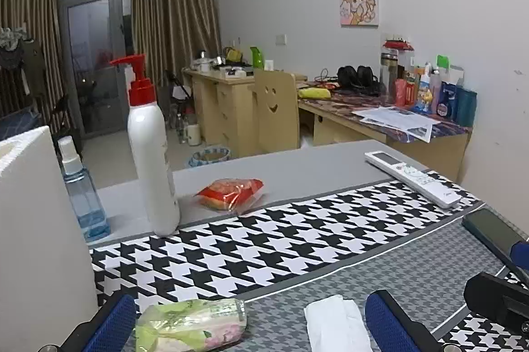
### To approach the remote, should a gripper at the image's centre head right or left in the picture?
Right.

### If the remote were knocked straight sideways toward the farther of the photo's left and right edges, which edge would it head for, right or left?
Left.

